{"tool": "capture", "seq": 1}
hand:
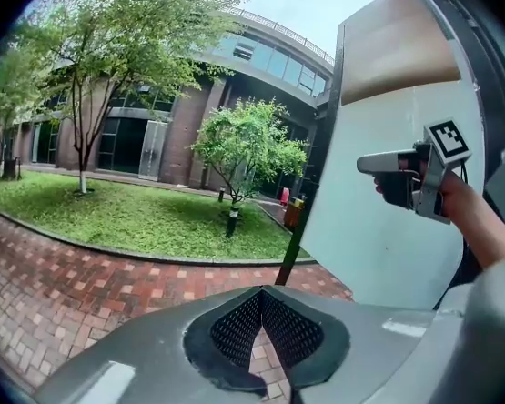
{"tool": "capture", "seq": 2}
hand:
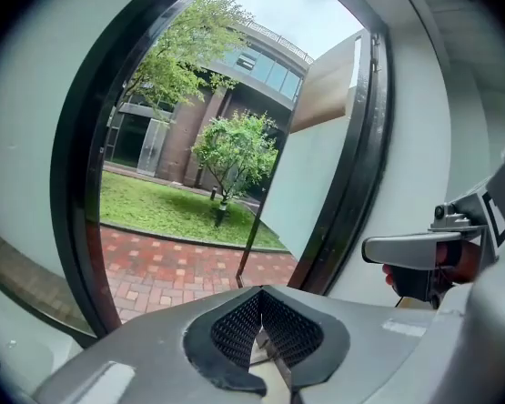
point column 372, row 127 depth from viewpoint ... 1.4 ft.
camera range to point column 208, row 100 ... 18.1 ft.
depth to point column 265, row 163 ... 10.6 ft.
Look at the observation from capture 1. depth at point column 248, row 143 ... 7.9 ft.
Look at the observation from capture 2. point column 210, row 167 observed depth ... 11.1 ft.
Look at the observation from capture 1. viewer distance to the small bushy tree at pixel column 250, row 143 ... 7.8 ft.
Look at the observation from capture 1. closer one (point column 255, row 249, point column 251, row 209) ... Point column 255, row 249.
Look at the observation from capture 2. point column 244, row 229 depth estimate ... 10.2 ft.
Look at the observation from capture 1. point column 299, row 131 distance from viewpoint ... 20.8 ft.
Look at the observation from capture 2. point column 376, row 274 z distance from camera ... 1.2 ft.
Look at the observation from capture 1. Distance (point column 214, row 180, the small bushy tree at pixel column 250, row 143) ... 13.3 ft.
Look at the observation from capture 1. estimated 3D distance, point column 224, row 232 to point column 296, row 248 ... 6.0 ft.
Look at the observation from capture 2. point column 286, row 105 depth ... 20.0 ft.
